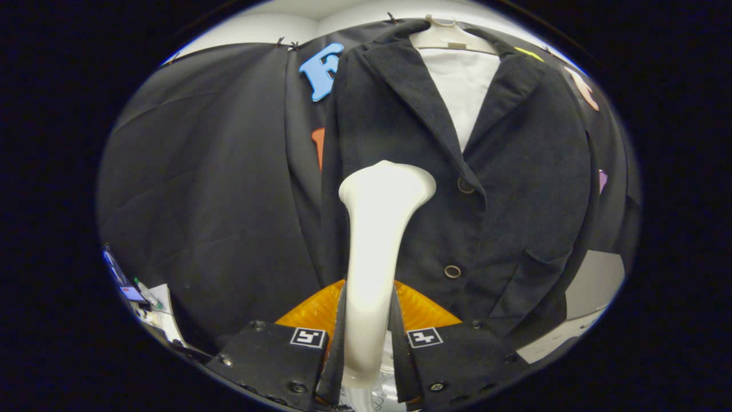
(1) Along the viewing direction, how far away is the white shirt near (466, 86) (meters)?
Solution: 0.148
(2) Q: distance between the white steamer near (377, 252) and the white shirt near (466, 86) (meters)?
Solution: 0.232
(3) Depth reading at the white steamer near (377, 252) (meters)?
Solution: 0.123
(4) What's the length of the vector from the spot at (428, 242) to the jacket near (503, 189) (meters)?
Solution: 0.118
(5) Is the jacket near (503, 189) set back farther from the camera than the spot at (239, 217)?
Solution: no
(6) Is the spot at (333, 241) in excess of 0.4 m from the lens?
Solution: no
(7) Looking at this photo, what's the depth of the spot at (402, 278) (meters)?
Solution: 0.244
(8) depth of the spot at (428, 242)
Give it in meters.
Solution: 0.217
